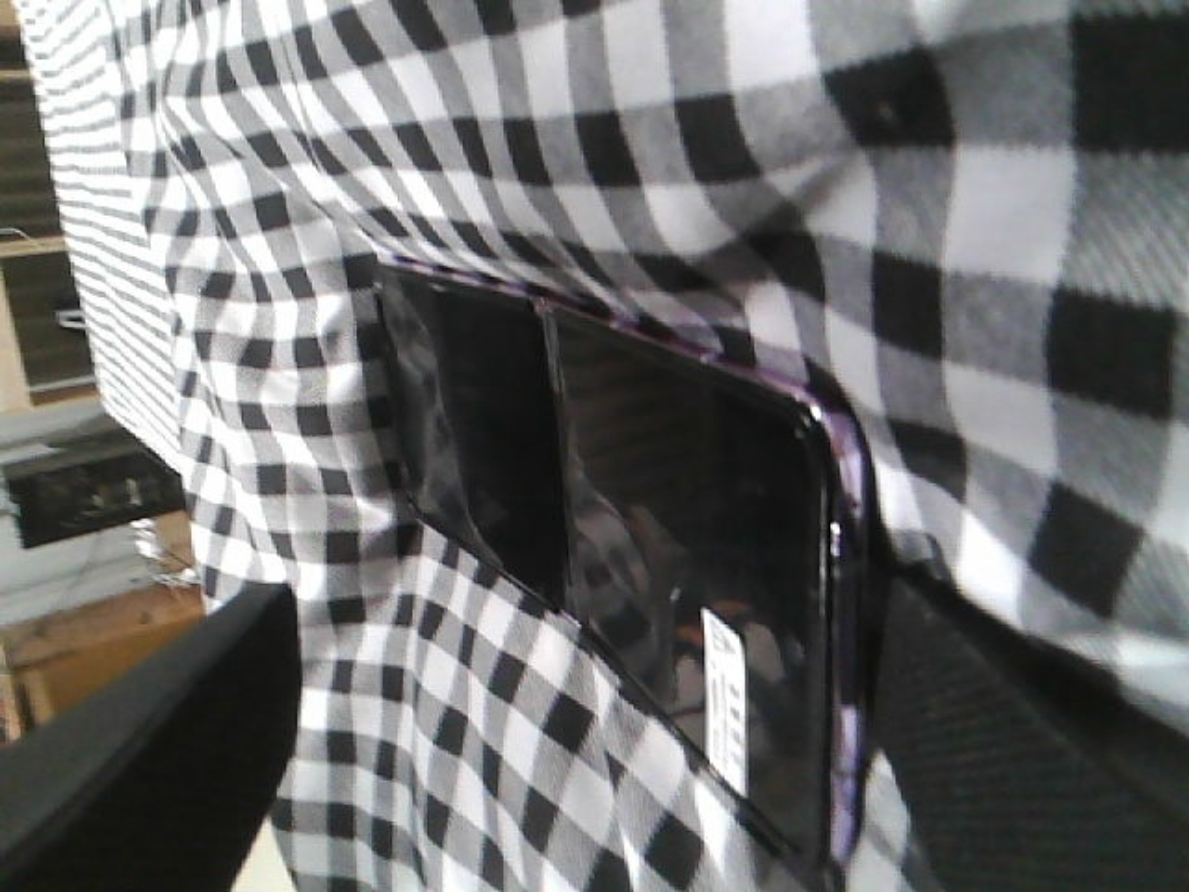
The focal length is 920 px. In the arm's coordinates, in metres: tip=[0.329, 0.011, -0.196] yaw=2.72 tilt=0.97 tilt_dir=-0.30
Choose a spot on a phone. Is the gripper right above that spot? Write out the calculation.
Phone: at (669, 556)
Where the gripper would land: (751, 580)
Error right in the picture ≈ -0.021 m
Error up in the picture ≈ -0.009 m (measured in the arm's xy plane; from this camera angle, the point appears above the landing spot)
Picture right, in the arm's axes = (cos(yaw), sin(yaw)) = (cos(2.72), sin(2.72)) = (-0.912, 0.409)
Picture up, in the arm's axes = (-sin(yaw), cos(yaw)) = (-0.409, -0.912)
Move = error right * picture right + error up * picture up = -0.021 * (-0.912, 0.409) + (-0.009) * (-0.409, -0.912) = (0.023, 0.000) m
New position = tip + move = (0.329, 0.011) + (0.023, 0.000) = (0.352, 0.011) m
Distance to move = sqrt(0.023^2 + 0.000^2) = 0.023 m
Lined up (within 0.02 m)? 0.023 >= 0.02, so no
